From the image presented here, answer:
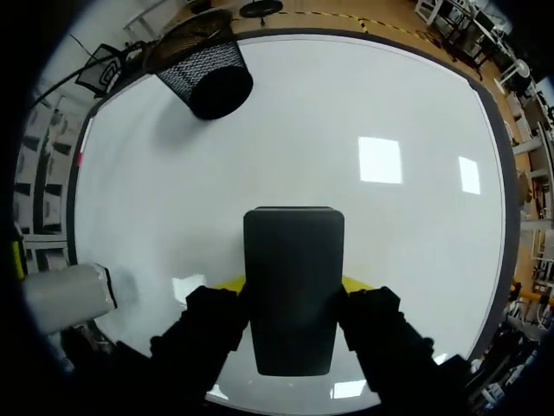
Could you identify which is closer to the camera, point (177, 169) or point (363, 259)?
point (363, 259)

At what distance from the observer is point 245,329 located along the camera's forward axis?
157 mm

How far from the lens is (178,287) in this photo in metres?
0.165

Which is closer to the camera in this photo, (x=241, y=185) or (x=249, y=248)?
(x=249, y=248)

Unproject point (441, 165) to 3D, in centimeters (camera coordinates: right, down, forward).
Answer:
(17.3, -4.8, 15.0)

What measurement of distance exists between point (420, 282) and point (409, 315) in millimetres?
39

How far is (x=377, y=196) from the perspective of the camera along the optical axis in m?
0.155

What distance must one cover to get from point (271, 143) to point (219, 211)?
81 mm

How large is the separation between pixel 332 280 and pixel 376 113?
0.170 meters

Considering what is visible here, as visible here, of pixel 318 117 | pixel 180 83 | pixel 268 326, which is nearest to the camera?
pixel 268 326

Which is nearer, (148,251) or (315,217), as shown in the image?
(315,217)

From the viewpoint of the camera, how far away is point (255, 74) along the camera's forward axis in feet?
0.568

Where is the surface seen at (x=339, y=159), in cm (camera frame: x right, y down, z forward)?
(4.6, -4.4, 16.0)

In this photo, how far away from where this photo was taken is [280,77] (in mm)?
170

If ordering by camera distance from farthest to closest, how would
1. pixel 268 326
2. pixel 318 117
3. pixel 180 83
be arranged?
pixel 318 117, pixel 180 83, pixel 268 326

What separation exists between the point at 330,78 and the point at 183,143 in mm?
183

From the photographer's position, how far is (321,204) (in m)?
0.158

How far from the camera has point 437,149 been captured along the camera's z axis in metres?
0.151

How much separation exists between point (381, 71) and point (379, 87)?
0.110 feet

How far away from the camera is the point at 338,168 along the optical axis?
0.523 ft

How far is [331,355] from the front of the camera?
8.5 cm

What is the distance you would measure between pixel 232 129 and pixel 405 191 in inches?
7.30

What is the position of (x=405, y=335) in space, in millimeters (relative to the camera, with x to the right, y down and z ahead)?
(45, 50, 47)
